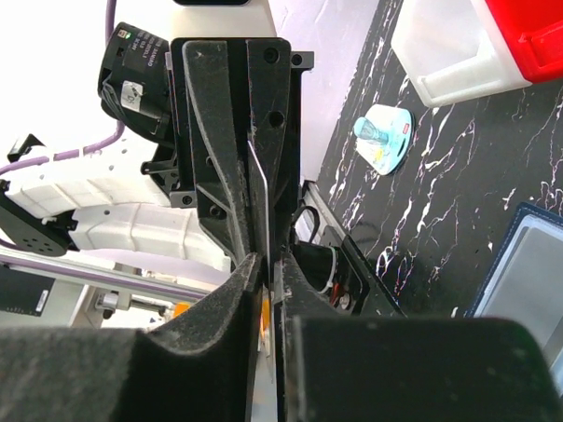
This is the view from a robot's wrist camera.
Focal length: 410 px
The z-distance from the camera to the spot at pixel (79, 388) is 3.7 cm.
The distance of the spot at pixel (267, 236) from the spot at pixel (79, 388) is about 13.3 cm.
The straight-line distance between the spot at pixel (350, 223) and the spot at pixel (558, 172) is 32.2 cm.
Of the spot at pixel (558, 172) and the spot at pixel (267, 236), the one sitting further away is the spot at pixel (558, 172).
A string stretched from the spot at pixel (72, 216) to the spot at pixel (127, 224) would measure 6.2 cm.
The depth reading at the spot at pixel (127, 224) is 47.4 cm.
